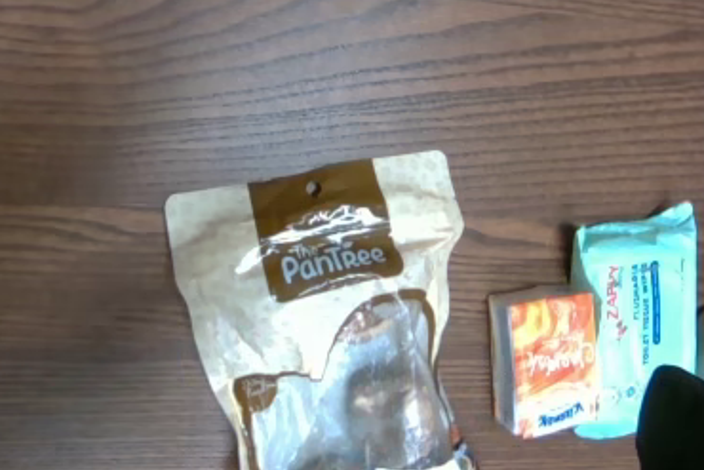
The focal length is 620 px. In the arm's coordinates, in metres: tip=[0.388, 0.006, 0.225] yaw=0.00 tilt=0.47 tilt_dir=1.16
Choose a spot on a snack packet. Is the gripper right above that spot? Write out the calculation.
Snack packet: at (309, 250)
Spot straight below the gripper: (209, 236)
Offset right in the image ≈ 0.048 m
Offset up in the image ≈ -0.006 m
Image right, in the arm's axes = (cos(yaw), sin(yaw)) = (cos(0.00), sin(0.00)) = (1.000, 0.000)
Image up, in the arm's axes = (-sin(yaw), cos(yaw)) = (0.000, 1.000)
Move = offset right × image right + offset up × image up = 0.048 × (1.000, 0.000) + (-0.006) × (0.000, 1.000) = (0.048, -0.006) m
Goal = tip + move = (0.388, 0.006) + (0.048, -0.006) = (0.436, 0.000) m
Length of the move = √(0.048² + (-0.006)²) = 0.048 m
Lined up (within 0.02 m)? 0.048 ≥ 0.02, so no
